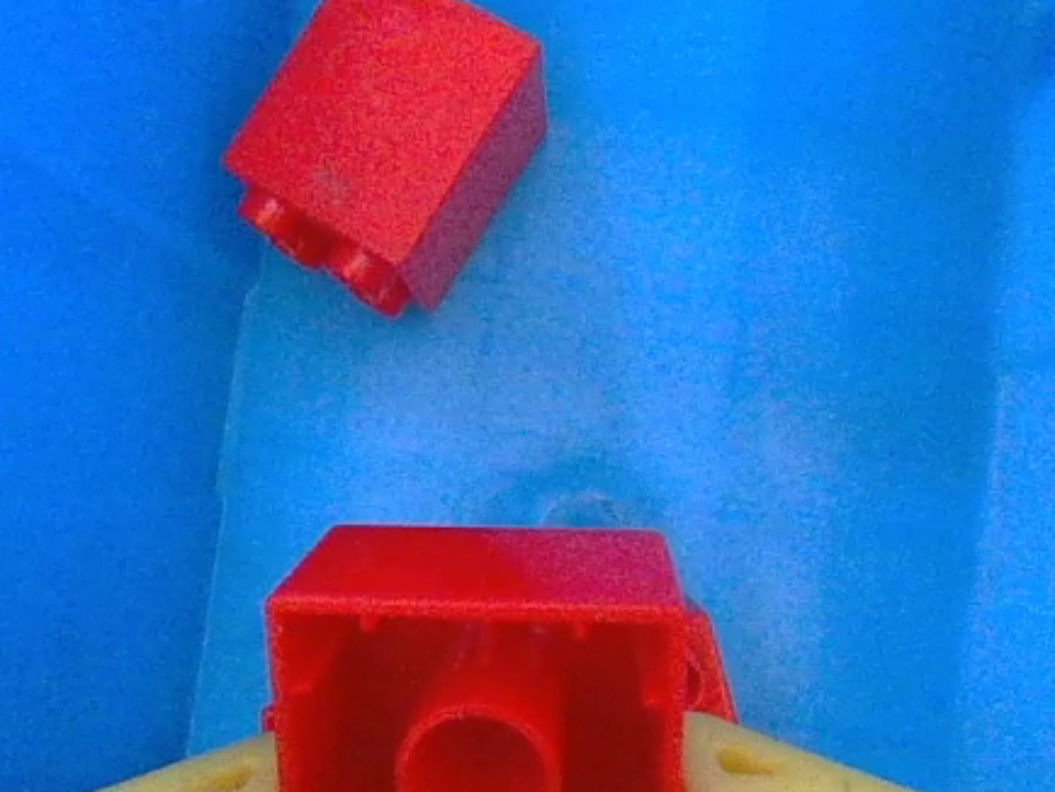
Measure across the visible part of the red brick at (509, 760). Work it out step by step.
Physical size ≈ 3.1 cm
Opposite edges: (278, 760), (681, 760)
Size in pixels = 681 − 278 = 403 px
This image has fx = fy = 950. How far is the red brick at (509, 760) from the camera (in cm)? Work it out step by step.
Distance = focal length × physical size ÷ size in pixels = 950 × 3.1 ÷ 403 = 7.3 cm
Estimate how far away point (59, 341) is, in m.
0.115
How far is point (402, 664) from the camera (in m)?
0.079
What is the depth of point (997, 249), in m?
0.155
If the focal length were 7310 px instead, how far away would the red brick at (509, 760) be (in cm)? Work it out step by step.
Distance = focal length × physical size ÷ size in pixels = 7310 × 3.1 ÷ 403 = 56.2 cm
